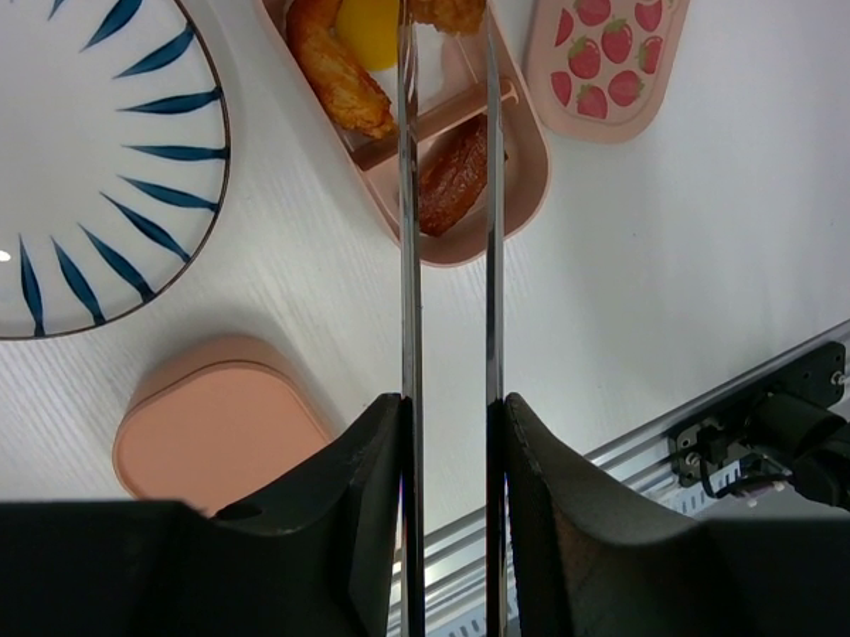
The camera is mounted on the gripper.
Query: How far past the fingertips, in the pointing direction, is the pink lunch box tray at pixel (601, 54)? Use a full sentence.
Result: The fingertips would draw even with the pink lunch box tray at pixel (601, 54) after a forward move of 26.3 centimetres.
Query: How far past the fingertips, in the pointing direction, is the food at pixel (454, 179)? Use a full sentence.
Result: The fingertips would draw even with the food at pixel (454, 179) after a forward move of 19.2 centimetres.
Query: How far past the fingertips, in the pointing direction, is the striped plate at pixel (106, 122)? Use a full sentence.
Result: The fingertips would draw even with the striped plate at pixel (106, 122) after a forward move of 16.3 centimetres.
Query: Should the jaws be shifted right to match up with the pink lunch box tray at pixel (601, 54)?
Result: yes
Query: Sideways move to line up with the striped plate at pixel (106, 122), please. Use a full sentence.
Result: I need to move sideways to line up with the striped plate at pixel (106, 122), and the move is 16.5 centimetres to the left.
